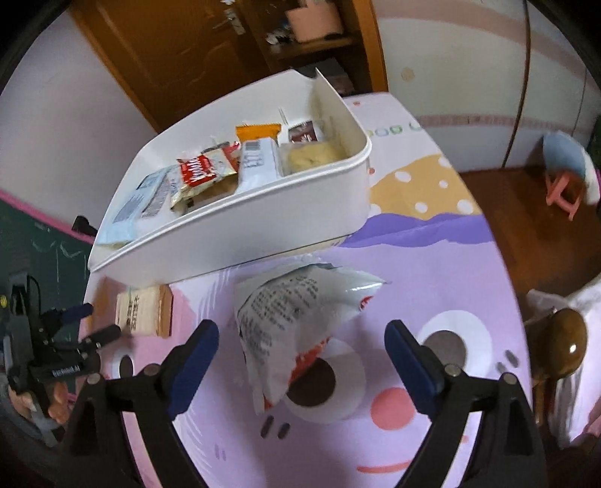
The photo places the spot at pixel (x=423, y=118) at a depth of 680mm.
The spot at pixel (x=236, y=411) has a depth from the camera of 154mm.
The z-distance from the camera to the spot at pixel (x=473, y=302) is 139mm.
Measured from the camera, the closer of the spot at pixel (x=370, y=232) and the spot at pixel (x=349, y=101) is the spot at pixel (x=370, y=232).
